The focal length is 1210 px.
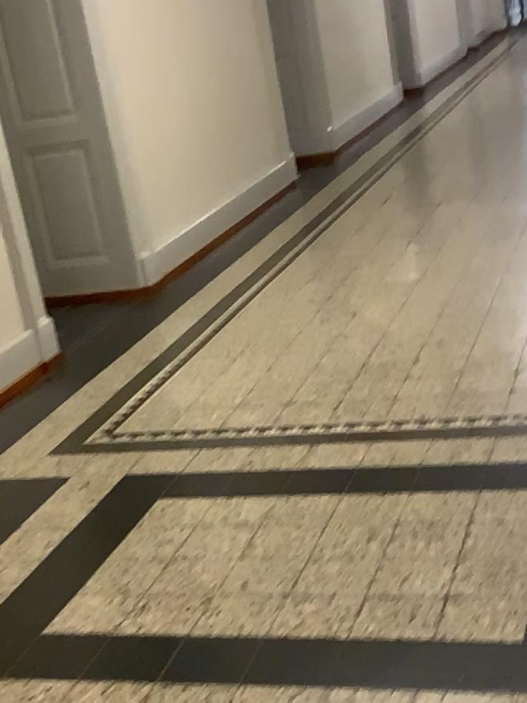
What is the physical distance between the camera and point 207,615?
303cm

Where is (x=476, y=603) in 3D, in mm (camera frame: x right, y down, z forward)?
(507, 601, 2883)

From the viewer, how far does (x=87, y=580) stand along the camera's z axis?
131 inches

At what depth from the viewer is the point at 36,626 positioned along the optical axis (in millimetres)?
3107

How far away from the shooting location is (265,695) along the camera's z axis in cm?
264

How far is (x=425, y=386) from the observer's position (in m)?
4.37

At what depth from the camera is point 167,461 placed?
412 cm

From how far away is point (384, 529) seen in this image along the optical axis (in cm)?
335

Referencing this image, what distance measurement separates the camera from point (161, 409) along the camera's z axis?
15.1 feet

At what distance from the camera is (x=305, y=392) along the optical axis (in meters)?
4.52
